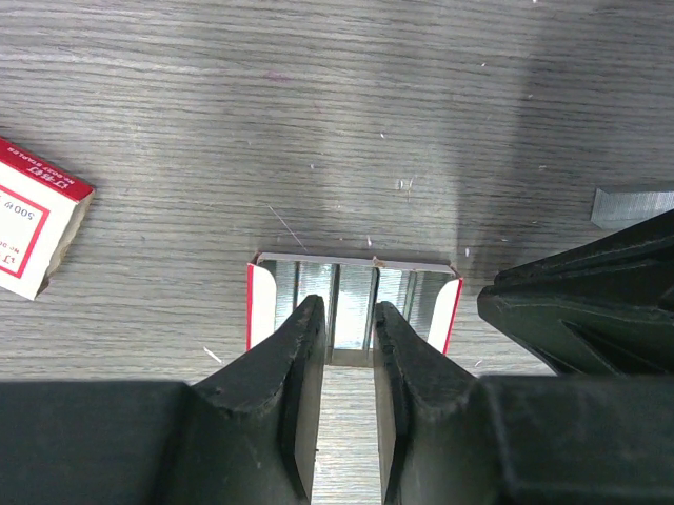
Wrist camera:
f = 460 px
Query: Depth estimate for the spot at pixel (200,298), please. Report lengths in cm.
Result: 16.2 cm
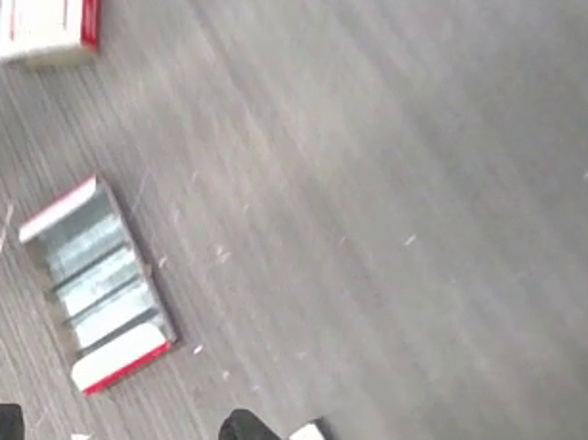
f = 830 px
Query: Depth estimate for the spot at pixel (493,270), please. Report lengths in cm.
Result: 25.9 cm
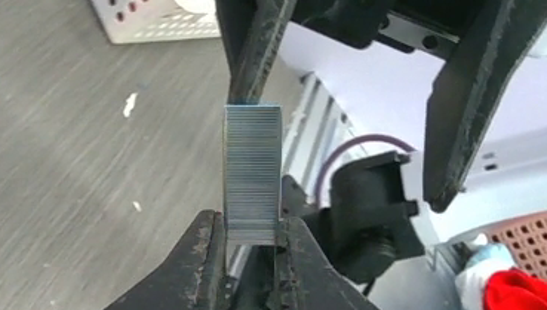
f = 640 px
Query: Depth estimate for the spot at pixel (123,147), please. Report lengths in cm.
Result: 49.8 cm
